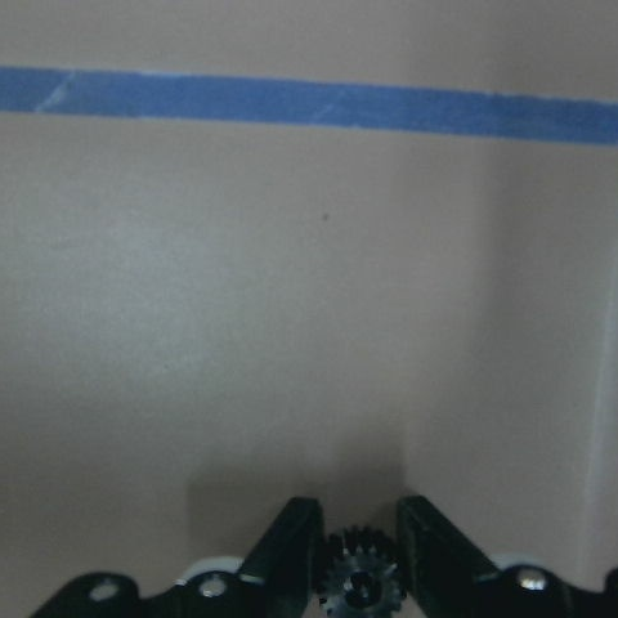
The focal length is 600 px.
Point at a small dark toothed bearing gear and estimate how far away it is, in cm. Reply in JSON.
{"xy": [359, 582], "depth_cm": 14.0}
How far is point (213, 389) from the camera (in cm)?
14.6
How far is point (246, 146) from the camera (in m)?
0.139
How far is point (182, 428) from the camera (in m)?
0.147
